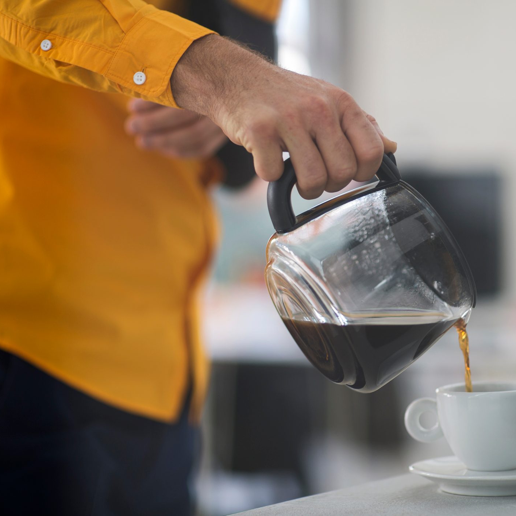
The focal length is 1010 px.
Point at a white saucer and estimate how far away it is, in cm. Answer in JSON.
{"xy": [491, 480], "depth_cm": 83.2}
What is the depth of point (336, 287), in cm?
78.9
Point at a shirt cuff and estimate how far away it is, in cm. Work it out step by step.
Pixel: (153, 54)
Edges: (126, 88), (182, 18)
Size in the image = √((182 - 126)² + (88 - 18)²) = 90 px
True size ≈ 7.7 cm
Distance = focal length · true size / size in the image = 1010 · 7.7 / 90 = 86.4 cm
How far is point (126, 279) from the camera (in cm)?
125.2
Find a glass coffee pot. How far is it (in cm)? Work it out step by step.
Pixel: (365, 277)
Edges: (285, 163), (420, 353)
Size in the image = √((420 - 285)² + (353 - 163)²) = 233 px
True size ≈ 18.7 cm
Distance = focal length · true size / size in the image = 1010 · 18.7 / 233 = 81.1 cm
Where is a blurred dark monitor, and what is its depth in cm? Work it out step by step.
Pixel: (469, 217)
Edges: (444, 171), (503, 284)
Size in the image = √((503 - 444)² + (284 - 171)²) = 127 px
True size ≈ 35.1 cm
Distance = focal length · true size / size in the image = 1010 · 35.1 / 127 = 279.1 cm
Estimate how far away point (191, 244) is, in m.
1.34
